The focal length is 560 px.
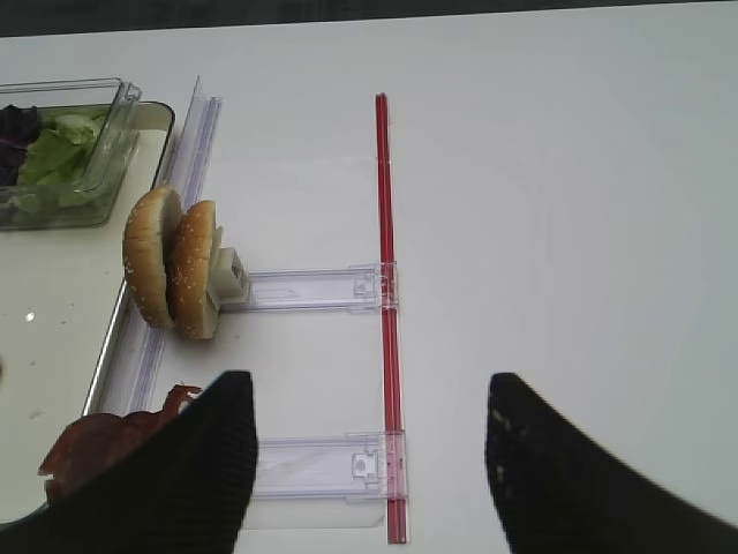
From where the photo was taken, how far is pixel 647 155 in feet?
1.60

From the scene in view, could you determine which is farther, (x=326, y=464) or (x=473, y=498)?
(x=326, y=464)

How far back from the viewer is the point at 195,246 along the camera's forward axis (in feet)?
1.12

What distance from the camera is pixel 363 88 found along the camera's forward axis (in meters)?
0.56

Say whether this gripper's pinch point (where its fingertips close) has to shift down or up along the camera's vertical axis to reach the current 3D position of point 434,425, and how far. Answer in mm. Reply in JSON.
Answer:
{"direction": "down", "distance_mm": 78}

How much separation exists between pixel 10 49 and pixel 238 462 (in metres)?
0.72

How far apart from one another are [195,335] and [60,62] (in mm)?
426

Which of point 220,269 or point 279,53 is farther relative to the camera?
point 279,53

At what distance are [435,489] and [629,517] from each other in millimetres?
277

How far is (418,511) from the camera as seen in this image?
320 millimetres

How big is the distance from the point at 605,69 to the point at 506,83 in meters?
0.10

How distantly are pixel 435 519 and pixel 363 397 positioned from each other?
83 mm

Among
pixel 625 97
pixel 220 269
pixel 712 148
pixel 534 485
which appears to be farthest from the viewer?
pixel 625 97

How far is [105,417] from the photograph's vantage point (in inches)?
12.40

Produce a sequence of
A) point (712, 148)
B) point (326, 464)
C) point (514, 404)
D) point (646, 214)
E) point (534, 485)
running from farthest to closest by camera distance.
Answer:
1. point (712, 148)
2. point (646, 214)
3. point (326, 464)
4. point (514, 404)
5. point (534, 485)

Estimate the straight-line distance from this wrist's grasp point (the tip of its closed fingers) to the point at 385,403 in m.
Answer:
0.25

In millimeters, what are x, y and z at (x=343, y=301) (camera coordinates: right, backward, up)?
(-21, -408, -31)

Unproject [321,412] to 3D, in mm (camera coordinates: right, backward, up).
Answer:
(-32, -358, -97)

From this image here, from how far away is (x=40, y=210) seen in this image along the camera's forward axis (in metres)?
0.44

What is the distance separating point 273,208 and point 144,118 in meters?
0.17

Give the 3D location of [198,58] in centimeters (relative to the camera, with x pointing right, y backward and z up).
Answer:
(-18.5, -60.6, 21.5)

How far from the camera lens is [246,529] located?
8.0 cm

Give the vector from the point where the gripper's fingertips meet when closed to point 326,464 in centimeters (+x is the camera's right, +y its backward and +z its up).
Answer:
(-2.7, -21.5, -9.7)

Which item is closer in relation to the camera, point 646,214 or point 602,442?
point 602,442

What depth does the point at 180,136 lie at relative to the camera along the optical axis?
1.719 feet

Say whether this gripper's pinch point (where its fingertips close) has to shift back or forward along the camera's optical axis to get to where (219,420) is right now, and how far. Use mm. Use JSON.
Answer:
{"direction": "back", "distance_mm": 30}

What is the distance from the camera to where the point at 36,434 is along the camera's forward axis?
356mm
